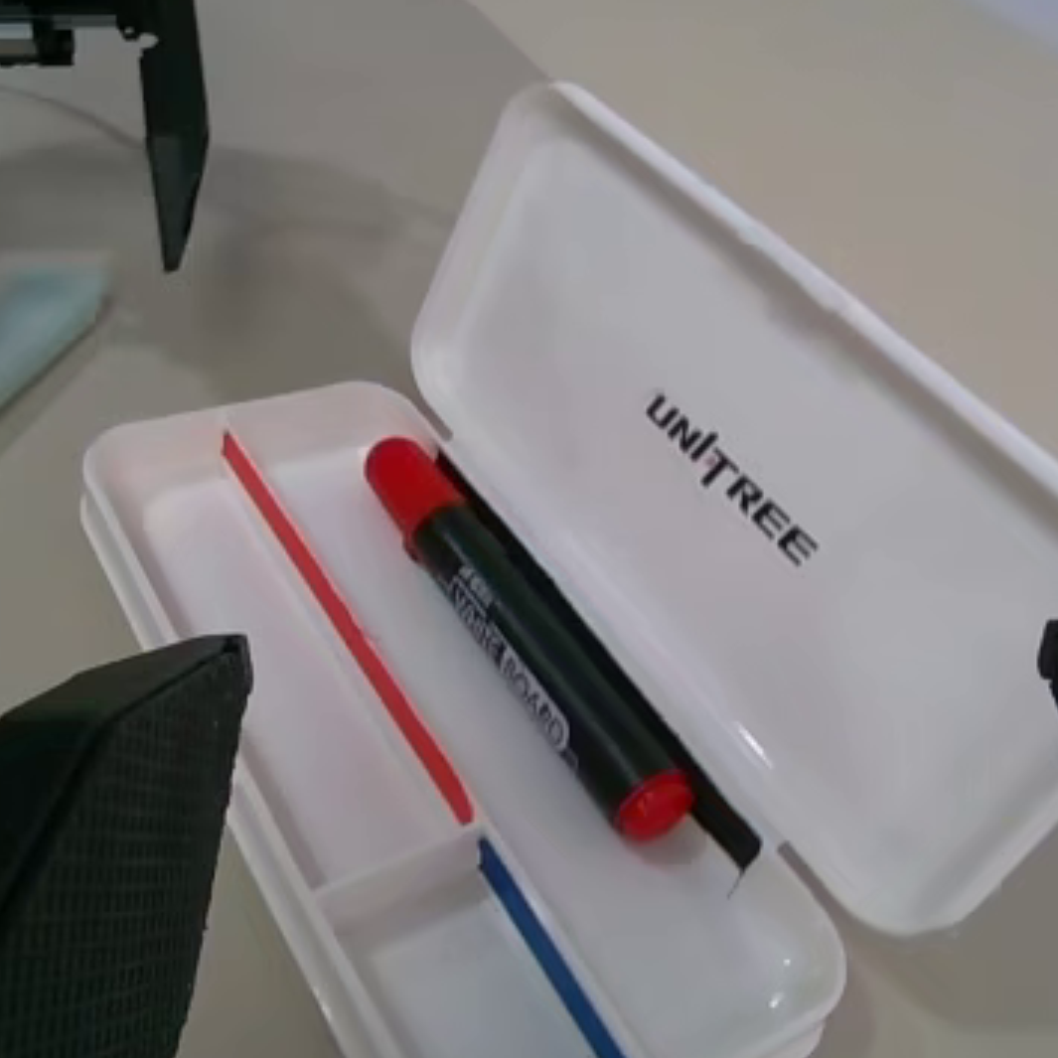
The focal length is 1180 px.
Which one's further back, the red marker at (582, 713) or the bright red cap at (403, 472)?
bright red cap
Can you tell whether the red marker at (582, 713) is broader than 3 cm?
No
